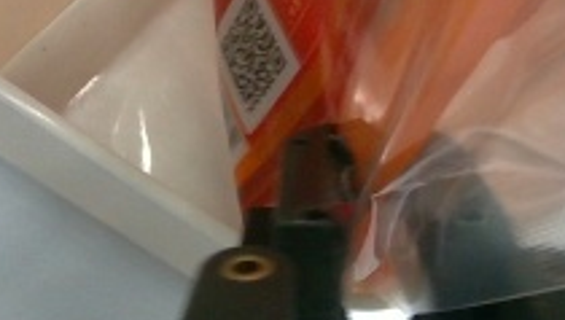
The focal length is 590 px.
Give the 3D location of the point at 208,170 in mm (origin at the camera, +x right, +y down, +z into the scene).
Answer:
(-21, 3, 166)

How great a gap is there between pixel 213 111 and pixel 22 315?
0.07 m

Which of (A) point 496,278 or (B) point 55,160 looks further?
(B) point 55,160

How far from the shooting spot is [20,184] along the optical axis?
0.489ft

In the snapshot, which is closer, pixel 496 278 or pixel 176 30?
pixel 496 278

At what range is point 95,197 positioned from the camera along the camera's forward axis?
131 mm

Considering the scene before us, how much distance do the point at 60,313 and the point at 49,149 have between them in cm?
4.4

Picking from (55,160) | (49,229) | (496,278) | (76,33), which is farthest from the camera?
(76,33)

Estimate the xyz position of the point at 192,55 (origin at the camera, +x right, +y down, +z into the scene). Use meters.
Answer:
(-0.027, -0.032, 0.181)

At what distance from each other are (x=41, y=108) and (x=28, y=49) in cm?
6.5

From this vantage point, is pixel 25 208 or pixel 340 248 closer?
pixel 340 248

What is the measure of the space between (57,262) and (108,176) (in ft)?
0.14

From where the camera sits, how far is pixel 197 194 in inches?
6.38

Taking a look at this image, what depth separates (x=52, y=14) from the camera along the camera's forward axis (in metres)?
0.17

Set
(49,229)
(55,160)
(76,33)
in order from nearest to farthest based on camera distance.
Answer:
1. (55,160)
2. (49,229)
3. (76,33)

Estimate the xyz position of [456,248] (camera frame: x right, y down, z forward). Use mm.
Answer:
(22, 11, 74)

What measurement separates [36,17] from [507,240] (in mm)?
136

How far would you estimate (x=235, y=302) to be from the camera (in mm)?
68

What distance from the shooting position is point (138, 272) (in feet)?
0.48

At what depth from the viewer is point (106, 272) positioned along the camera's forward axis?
14.5cm

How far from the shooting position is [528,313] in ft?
0.22

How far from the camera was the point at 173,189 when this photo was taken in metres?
0.16

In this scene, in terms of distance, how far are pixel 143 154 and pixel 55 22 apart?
0.04 metres
